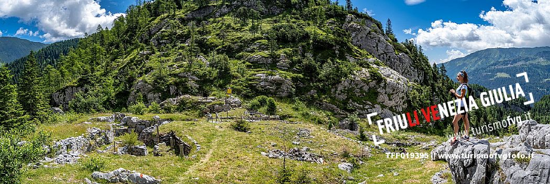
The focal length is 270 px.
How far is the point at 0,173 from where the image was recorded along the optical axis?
482 inches

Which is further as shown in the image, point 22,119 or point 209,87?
point 209,87

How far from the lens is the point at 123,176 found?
17969 mm

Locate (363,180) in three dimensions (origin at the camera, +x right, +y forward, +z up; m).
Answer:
(7.74, 23.50, -7.68)

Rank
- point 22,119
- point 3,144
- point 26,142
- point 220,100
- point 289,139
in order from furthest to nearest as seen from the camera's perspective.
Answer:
point 220,100 > point 22,119 > point 289,139 > point 26,142 > point 3,144

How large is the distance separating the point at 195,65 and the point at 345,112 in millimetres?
43263

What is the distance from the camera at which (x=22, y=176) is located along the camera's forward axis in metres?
15.0

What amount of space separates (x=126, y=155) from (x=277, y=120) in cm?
2853

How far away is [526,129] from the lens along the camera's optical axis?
18.7 meters

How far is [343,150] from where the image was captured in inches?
1299

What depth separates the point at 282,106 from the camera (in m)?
61.5

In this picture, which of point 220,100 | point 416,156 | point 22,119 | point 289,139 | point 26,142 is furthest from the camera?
point 220,100

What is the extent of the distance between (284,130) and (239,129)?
22.1 feet

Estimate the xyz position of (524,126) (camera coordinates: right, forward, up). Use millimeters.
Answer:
(17725, 19172, -2423)

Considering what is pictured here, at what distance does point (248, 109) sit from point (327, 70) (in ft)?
93.1

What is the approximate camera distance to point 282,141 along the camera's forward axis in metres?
34.3

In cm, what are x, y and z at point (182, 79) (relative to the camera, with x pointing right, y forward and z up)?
(-2388, 6919, 323)

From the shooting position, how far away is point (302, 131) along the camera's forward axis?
40250 mm

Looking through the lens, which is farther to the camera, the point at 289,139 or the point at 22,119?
the point at 22,119

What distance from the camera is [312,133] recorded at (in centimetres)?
3956

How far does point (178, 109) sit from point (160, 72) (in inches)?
801

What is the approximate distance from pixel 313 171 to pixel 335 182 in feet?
7.03

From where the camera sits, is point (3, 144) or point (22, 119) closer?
point (3, 144)
